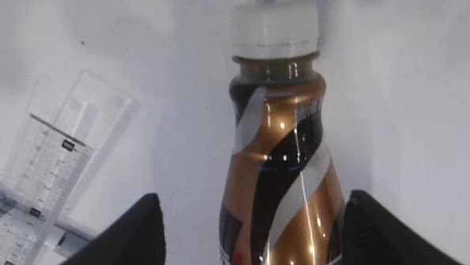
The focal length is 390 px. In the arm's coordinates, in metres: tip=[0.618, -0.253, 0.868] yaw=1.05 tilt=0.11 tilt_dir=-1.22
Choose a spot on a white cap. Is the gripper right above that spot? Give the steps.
White cap: pixel (276, 30)
Spot straight below the gripper: (254, 156)
Error right in the picture ~ 0.007 m
Error up in the picture ~ 0.044 m
Picture right, in the arm's axes = (cos(yaw), sin(yaw)) = (cos(1.05), sin(1.05)) = (0.498, 0.867)
Picture up, in the arm's axes = (-sin(yaw), cos(yaw)) = (-0.867, 0.498)
Move = error right * picture right + error up * picture up = 0.007 * (0.498, 0.867) + 0.044 * (-0.867, 0.498) = (-0.035, 0.028) m
Goal = tip + move = (0.618, -0.253) + (-0.035, 0.028) = (0.583, -0.225) m
Distance to move = sqrt((-0.035)**2 + 0.028**2) = 0.045 m
Lined up (within 0.02 m)? 0.045 >= 0.02, so no
